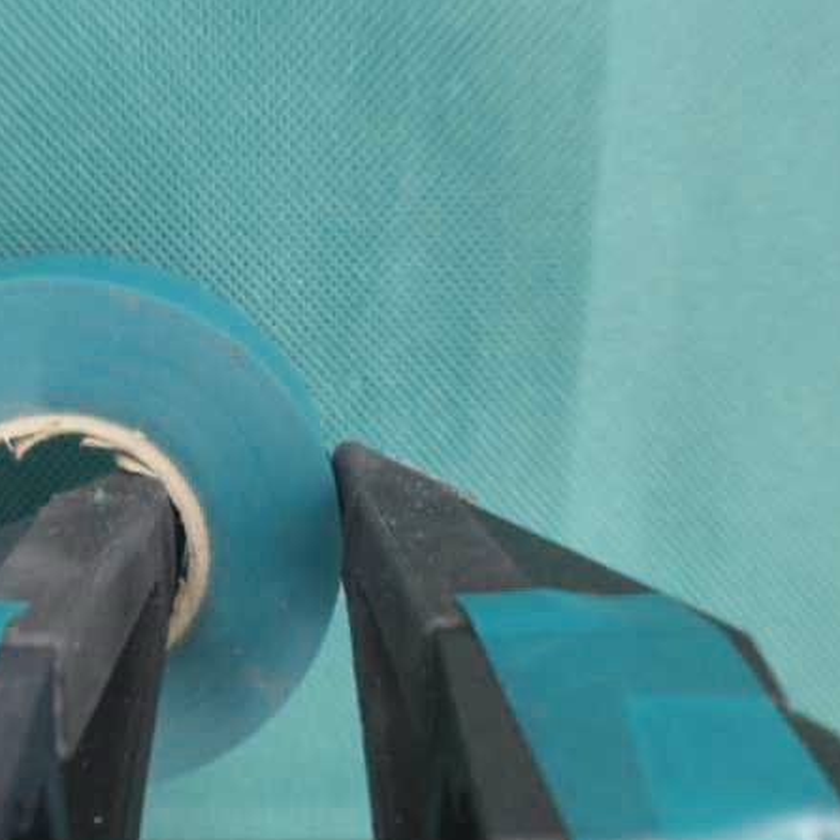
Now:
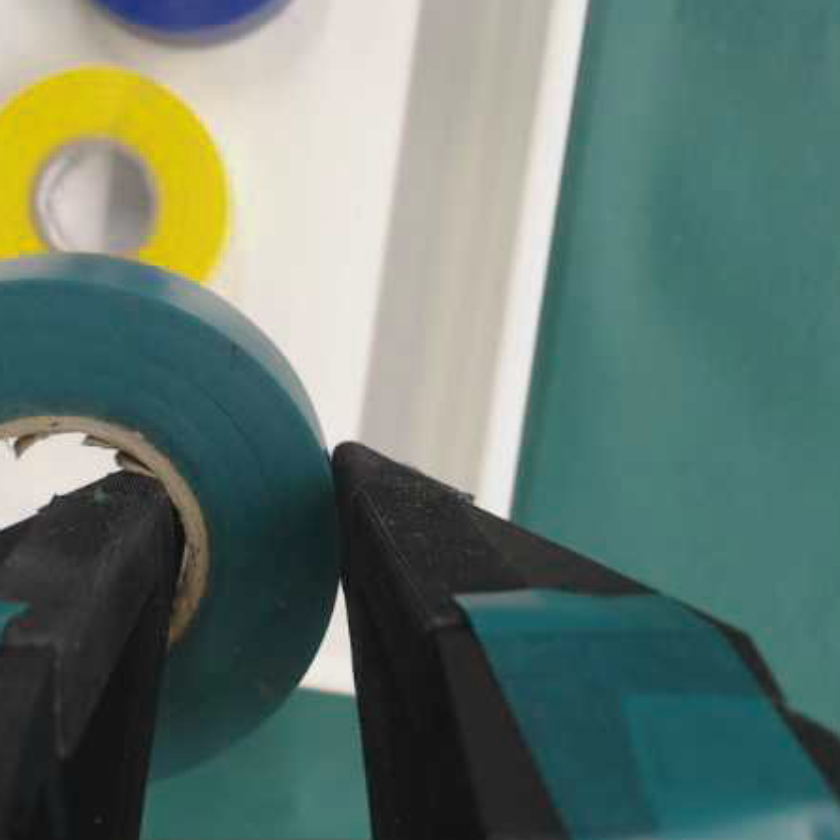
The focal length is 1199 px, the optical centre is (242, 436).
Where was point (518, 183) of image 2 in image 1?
out of view
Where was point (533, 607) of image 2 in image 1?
on the gripper
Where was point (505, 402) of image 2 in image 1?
out of view
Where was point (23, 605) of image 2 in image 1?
on the gripper
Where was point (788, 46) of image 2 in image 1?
out of view
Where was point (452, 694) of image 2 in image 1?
on the gripper
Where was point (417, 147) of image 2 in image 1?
out of view
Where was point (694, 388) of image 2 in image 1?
out of view
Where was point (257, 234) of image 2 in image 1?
out of view
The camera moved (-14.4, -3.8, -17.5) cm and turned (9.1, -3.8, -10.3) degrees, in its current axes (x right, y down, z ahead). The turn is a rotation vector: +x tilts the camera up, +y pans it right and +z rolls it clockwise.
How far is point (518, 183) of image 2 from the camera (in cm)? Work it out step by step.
Same point in image 1: out of view, so can't triangulate
Depth ~ 31.5 cm
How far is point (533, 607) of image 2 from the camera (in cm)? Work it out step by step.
Same point in image 1: it moves with the camera, so can't triangulate
Depth ~ 9.4 cm
